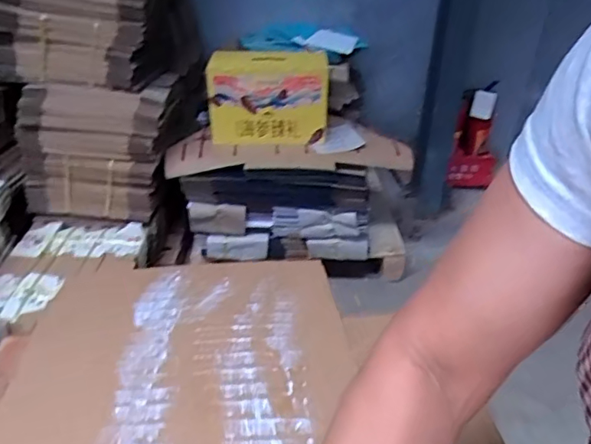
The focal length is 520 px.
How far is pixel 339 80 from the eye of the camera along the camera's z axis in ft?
6.958

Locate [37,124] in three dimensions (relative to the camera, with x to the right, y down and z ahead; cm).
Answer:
(-81.6, -30.8, 165.6)

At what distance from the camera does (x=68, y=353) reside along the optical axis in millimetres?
767

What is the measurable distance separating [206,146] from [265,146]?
225mm

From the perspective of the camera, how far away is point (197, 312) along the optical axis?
0.769 metres

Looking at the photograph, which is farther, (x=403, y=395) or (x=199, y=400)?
(x=199, y=400)

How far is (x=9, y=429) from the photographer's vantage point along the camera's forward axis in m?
0.642

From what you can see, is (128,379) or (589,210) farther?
(128,379)

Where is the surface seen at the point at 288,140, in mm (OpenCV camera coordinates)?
(-26, -289, 1860)

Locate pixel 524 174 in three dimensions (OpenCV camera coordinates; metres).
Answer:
(0.121, -0.025, 0.279)

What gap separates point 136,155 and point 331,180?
65.3cm

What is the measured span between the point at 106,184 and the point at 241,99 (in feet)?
1.770

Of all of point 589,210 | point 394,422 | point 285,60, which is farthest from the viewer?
point 285,60

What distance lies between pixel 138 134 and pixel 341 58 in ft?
3.027

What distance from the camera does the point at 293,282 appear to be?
84.4 cm

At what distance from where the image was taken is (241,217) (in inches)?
73.68

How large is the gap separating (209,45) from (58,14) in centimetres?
93.2

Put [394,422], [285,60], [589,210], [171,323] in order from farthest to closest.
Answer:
[285,60] → [171,323] → [394,422] → [589,210]

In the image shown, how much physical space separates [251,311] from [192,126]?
1842 millimetres

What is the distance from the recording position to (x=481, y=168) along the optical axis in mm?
2733

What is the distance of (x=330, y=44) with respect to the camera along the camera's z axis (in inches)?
95.02

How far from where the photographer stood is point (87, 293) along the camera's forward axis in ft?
2.761

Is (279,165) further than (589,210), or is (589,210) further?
(279,165)
